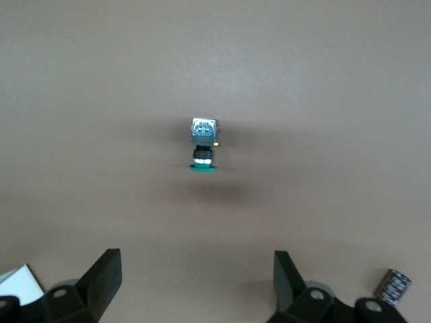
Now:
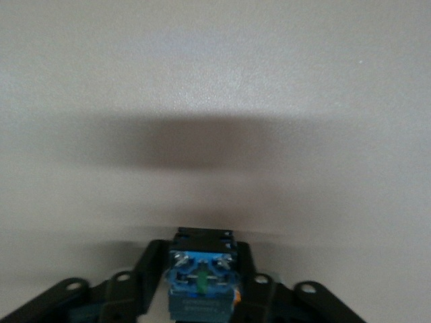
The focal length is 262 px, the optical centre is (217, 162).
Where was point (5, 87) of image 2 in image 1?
[132, 61]
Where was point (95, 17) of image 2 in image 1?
[166, 36]
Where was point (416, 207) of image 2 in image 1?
[287, 110]
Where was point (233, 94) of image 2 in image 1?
[215, 64]
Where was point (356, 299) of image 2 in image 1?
[265, 148]
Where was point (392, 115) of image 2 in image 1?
[275, 72]
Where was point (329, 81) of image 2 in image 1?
[251, 60]
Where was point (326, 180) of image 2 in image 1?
[251, 98]
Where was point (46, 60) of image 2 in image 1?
[147, 52]
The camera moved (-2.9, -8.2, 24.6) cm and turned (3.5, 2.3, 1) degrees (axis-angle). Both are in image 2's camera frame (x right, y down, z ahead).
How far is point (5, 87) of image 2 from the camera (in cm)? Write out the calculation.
Match in image 1: (132, 61)
Lens distortion: small
With the camera's turn undone = (132, 61) rotated by (-3.5, -2.3, -1) degrees = (121, 79)
Parallax in x = 121 − 5 = 116 px
Pixels from centre = 121 − 217 = -96 px
Depth = (focal length × move right − pixels from centre × move ahead) ÷ parallax = (262 × (-2.9) − (-96) × 24.6) ÷ 116 = (-759.8 − (-2361.6)) ÷ 116 = 1601.8 ÷ 116 = 13.8 cm
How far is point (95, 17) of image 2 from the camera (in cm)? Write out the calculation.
Match in image 1: (166, 36)
Lens distortion: small
With the camera's turn undone = (166, 36) rotated by (-3.5, -2.3, -1) degrees = (154, 55)
Parallax in x = 154 − 95 = 59 px
Pixels from centre = 154 − 217 = -63 px
Depth = (focal length × move right − pixels from centre × move ahead) ÷ parallax = (262 × (-2.9) − (-63) × 24.6) ÷ 59 = (-759.8 − (-1549.8)) ÷ 59 = 790 ÷ 59 = 13.4 cm
